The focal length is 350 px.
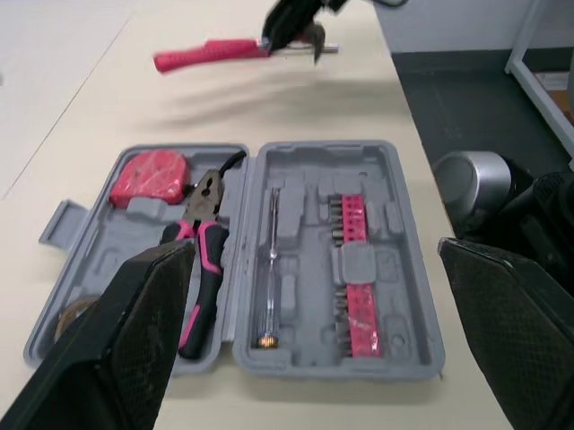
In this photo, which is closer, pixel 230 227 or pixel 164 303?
pixel 164 303

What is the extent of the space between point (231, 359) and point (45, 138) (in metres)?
0.334

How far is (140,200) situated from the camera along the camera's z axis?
28.1 cm

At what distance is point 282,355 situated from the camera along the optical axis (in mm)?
196

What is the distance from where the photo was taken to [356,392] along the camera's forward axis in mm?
200

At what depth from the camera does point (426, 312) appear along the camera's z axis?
0.681ft

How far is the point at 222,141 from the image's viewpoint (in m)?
0.350

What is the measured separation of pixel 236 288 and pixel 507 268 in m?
0.175

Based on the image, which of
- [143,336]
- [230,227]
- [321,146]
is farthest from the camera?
[321,146]

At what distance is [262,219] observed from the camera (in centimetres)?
26.4

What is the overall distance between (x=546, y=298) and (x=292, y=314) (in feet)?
0.561

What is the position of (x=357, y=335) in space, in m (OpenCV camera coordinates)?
(0.040, 0.070, 0.205)

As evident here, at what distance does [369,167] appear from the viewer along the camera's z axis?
1.007ft

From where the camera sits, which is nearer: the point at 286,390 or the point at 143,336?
the point at 143,336

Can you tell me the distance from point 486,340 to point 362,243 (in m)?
0.162

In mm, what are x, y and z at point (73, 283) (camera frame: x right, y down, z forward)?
(-150, 48, 243)

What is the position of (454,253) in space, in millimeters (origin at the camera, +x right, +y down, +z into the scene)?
(44, 10, 94)

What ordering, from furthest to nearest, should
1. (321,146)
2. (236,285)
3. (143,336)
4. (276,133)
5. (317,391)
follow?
(276,133)
(321,146)
(236,285)
(317,391)
(143,336)

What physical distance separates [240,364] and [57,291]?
138mm

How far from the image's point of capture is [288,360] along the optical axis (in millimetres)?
194

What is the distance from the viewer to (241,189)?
11.11 inches

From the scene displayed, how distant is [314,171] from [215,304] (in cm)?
14.6

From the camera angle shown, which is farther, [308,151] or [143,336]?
[308,151]
